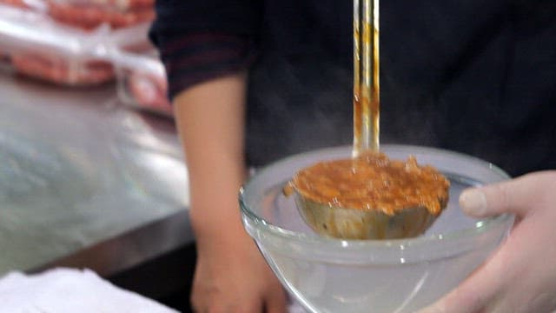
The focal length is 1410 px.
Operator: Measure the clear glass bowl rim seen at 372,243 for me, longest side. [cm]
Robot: That's around 17.8 centimetres.
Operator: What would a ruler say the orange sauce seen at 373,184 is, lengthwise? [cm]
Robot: Around 10.9 centimetres long.
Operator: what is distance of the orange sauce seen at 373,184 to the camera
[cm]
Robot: Roughly 97.3 centimetres from the viewpoint.
